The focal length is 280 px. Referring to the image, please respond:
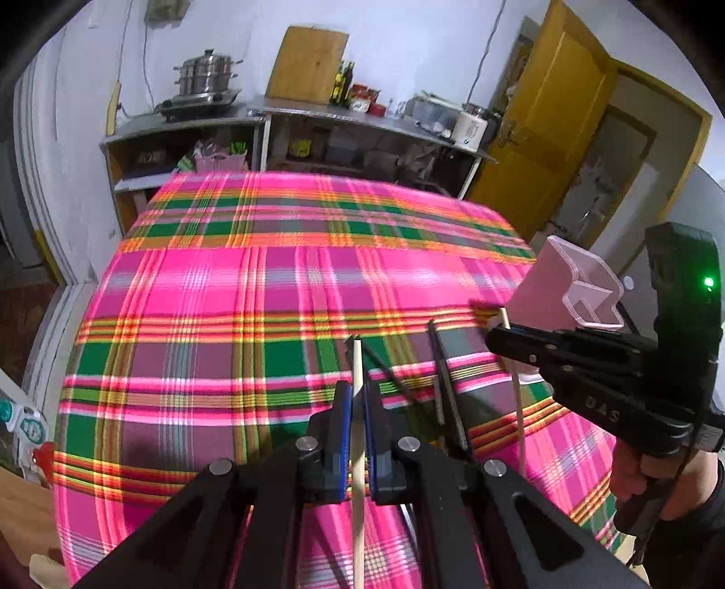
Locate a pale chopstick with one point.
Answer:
(357,362)

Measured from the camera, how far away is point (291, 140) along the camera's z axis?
1177mm

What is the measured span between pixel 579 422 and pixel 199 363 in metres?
0.442

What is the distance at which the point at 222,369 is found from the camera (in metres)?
0.210

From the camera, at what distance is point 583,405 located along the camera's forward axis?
9.3 centimetres

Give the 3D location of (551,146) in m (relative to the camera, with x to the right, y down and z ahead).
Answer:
(1.197, -1.064, 1.176)

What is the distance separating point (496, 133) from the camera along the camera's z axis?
3.415 feet

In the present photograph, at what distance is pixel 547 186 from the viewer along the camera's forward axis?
4.739 ft

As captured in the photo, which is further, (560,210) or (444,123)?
(560,210)

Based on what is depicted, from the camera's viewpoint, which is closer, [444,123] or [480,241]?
[480,241]

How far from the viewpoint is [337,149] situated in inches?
50.79

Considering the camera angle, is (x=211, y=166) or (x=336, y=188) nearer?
(x=336, y=188)

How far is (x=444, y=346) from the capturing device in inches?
11.25

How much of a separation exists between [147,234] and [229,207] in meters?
0.128

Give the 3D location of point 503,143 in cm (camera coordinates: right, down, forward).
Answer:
(78.0, -94.0, 114.8)

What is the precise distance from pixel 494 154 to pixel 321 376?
154.8cm

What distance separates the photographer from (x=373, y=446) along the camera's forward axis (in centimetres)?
8.0

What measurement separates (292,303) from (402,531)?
229 millimetres

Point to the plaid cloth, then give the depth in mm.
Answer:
(271, 281), 285 mm
